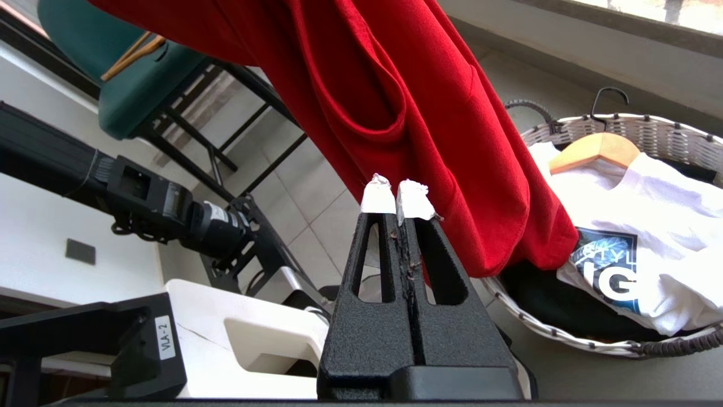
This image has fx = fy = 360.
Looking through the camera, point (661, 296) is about 43 centimetres away.
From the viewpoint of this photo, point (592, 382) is 71 centimetres away.
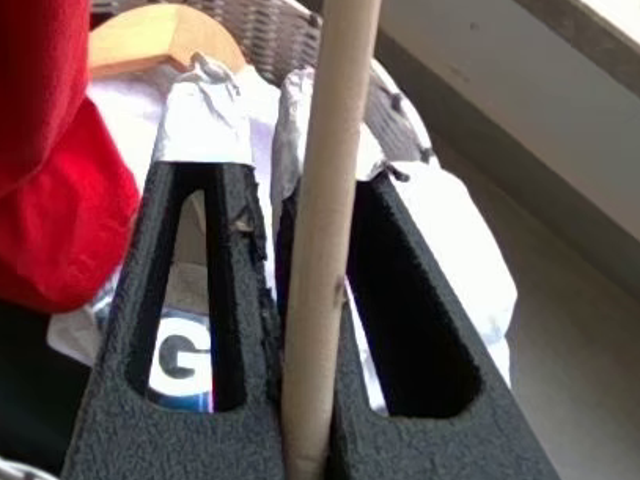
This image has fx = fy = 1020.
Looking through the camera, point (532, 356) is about 103 centimetres away.
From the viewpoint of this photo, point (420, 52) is 101 centimetres away.
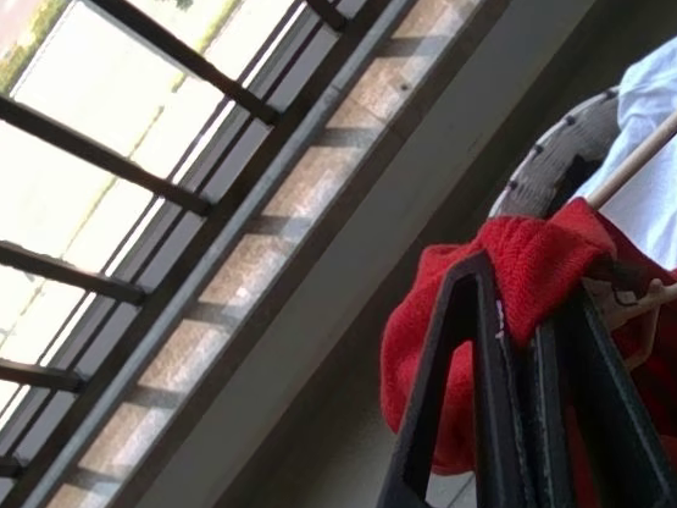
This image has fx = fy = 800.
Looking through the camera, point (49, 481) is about 102 centimetres away.
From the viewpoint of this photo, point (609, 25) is 112 centimetres away.
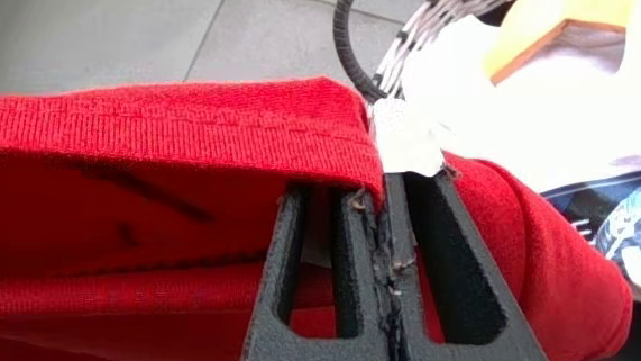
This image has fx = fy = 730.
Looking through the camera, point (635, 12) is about 52 centimetres away.
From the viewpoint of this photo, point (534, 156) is 53 centimetres away.
